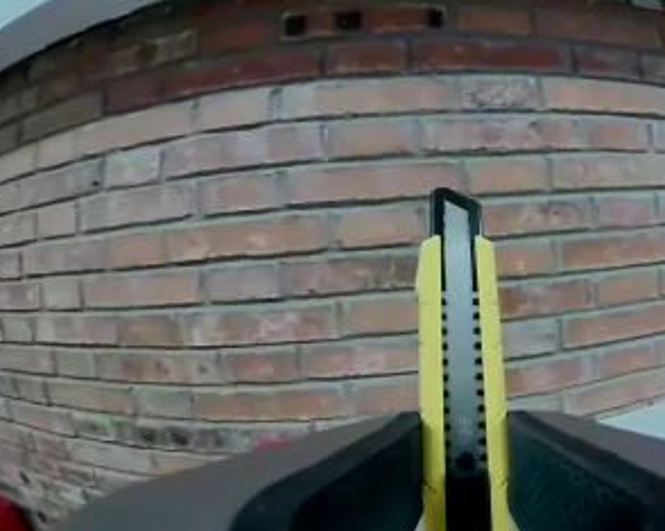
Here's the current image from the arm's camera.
**Question:** Answer this for the image: the knife at (455, 396) closer to the camera than pixel (641, 120)? Yes or no?
**Answer:** yes

**Question:** Quick sanity check: pixel (419, 28) more than 86 centimetres out from the camera? Yes or no?
**Answer:** no

**Question:** Which of pixel (236, 209) and pixel (487, 231) is at the greater distance from the camera?
**Answer:** pixel (236, 209)

**Question:** camera to pixel (245, 177) distance pls
I need it in centimetres. No need to be exact.
**Answer:** 46 centimetres

**Question:** So is pixel (322, 265) further from the camera than 30 centimetres, would you say? Yes or no?
**Answer:** yes

**Question:** distance from pixel (641, 120) to the knife at (455, 396), in centimetres? No need to be exact.
**Answer:** 52 centimetres

**Question:** How far is pixel (586, 412) from where the picture was taken, in centimetres? No need to be exact.
**Answer:** 39 centimetres

